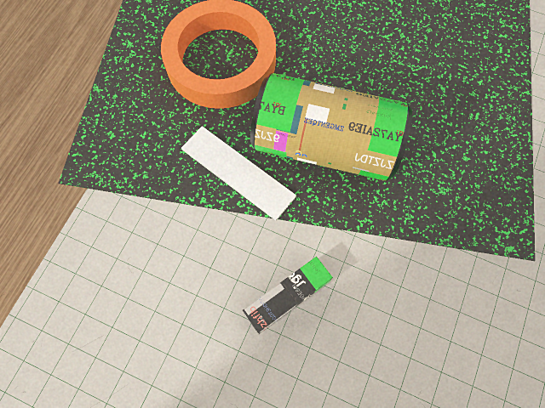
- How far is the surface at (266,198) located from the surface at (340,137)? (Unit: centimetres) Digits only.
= 8
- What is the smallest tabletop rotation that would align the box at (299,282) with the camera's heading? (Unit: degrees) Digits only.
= 54
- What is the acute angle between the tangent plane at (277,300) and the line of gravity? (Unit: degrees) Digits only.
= 90
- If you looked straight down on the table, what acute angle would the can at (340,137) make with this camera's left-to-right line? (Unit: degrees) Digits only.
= 15
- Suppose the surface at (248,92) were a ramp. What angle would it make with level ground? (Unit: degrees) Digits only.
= 90
